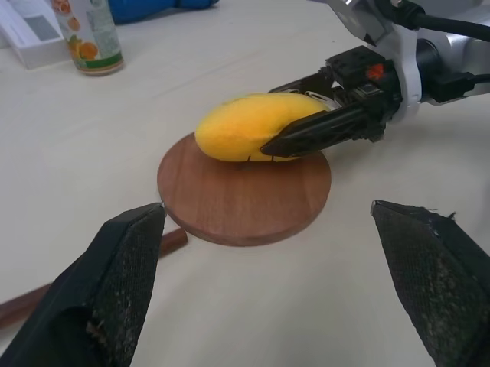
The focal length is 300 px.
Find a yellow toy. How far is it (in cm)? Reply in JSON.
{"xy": [232, 134], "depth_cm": 21.0}
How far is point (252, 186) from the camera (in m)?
0.227
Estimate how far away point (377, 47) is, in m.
0.212
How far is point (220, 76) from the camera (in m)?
0.386
